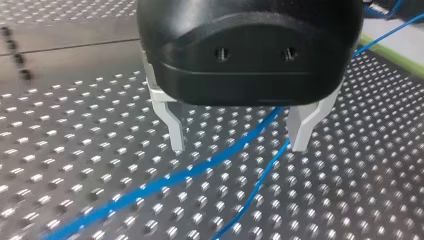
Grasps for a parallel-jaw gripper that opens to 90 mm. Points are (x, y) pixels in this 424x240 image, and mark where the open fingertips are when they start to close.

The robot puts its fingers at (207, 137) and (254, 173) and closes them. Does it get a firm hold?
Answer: Yes

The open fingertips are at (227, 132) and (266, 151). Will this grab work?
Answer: Yes

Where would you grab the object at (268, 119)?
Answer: [[225, 137], [250, 160]]

